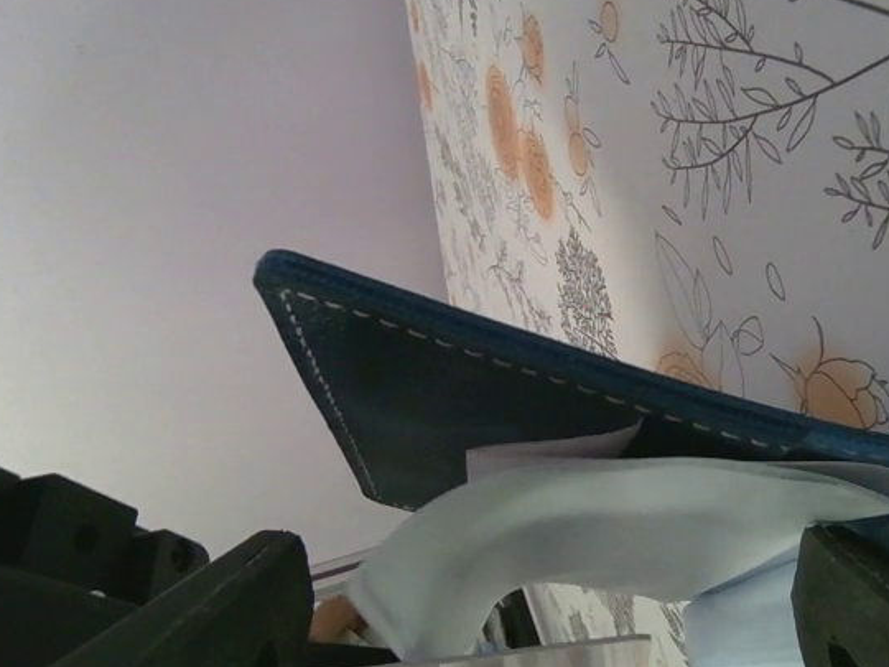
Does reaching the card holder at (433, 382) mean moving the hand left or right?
left

